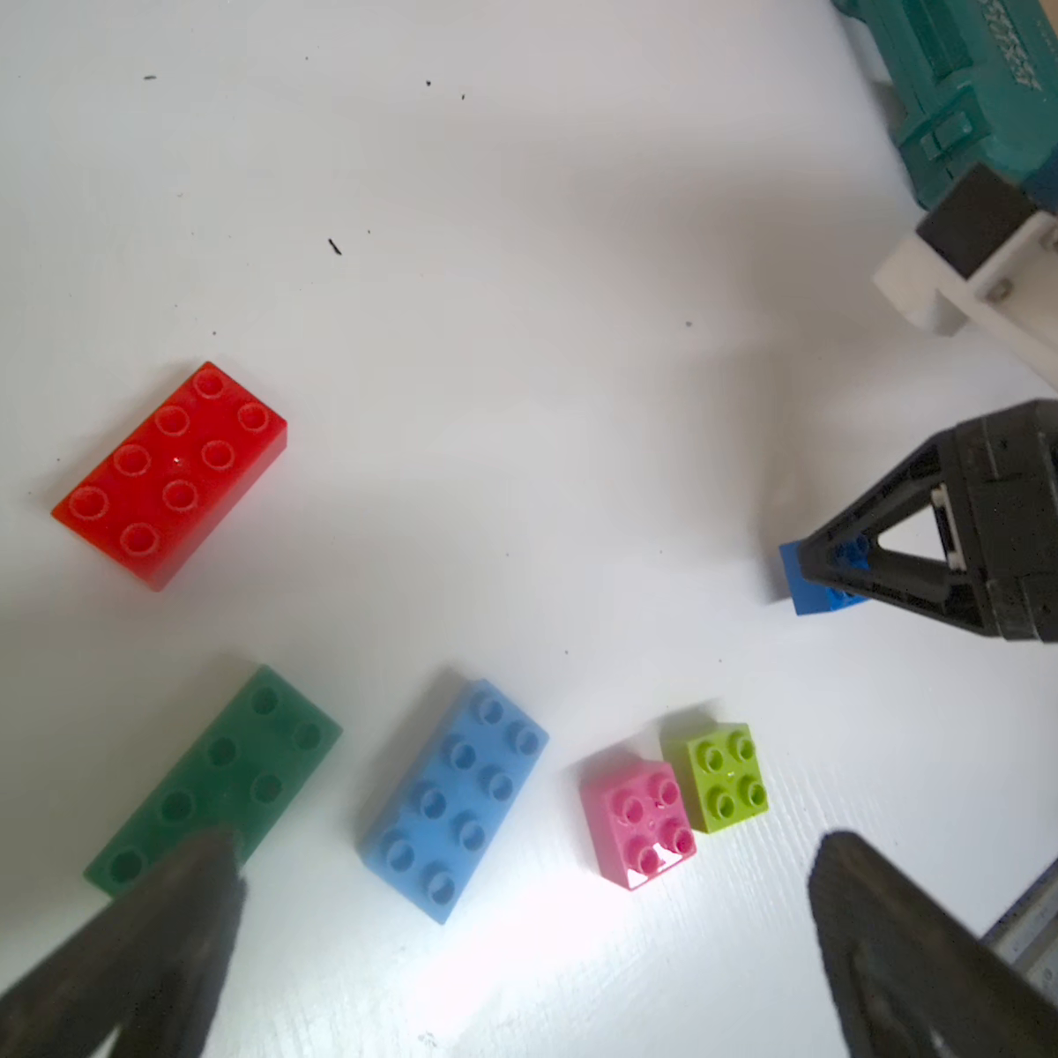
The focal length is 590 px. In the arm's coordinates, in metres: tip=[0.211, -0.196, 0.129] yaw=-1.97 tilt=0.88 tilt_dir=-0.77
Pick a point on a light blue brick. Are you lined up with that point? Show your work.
Light blue brick: pixel (457, 797)
Going straight down, the gripper lands at: (395, 808)
Error right in the picture ~ 0.019 m
Error up in the picture ~ 0.003 m
Picture right, in the arm's axes = (cos(yaw), sin(yaw)) = (cos(-1.97), sin(-1.97)) = (-0.389, -0.921)
Picture up, in the arm's axes = (-sin(yaw), cos(yaw)) = (0.921, -0.389)
Move = error right * picture right + error up * picture up = 0.019 * (-0.389, -0.921) + 0.003 * (0.921, -0.389) = (-0.005, -0.019) m
New position = tip + move = (0.211, -0.196) + (-0.005, -0.019) = (0.206, -0.215) m
Distance to move = sqrt((-0.005)**2 + (-0.019)**2) = 0.01965 m
Lined up (within 0.02 m)? 0.01965 < 0.02, so yes
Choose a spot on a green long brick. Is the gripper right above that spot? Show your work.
Green long brick: pixel (218, 778)
Going straight down, the gripper lands at: (395, 808)
Error right in the picture ~ -0.051 m
Error up in the picture ~ 0.010 m
Picture right, in the arm's axes = (cos(yaw), sin(yaw)) = (cos(-1.97), sin(-1.97)) = (-0.389, -0.921)
Picture up, in the arm's axes = (-sin(yaw), cos(yaw)) = (0.921, -0.389)
Move = error right * picture right + error up * picture up = -0.051 * (-0.389, -0.921) + 0.010 * (0.921, -0.389) = (0.029, 0.043) m
New position = tip + move = (0.211, -0.196) + (0.029, 0.043) = (0.240, -0.153) m
Distance to move = sqrt(0.029**2 + 0.043**2) = 0.052 m
Lined up (within 0.02 m)? 0.052 >= 0.02, so no
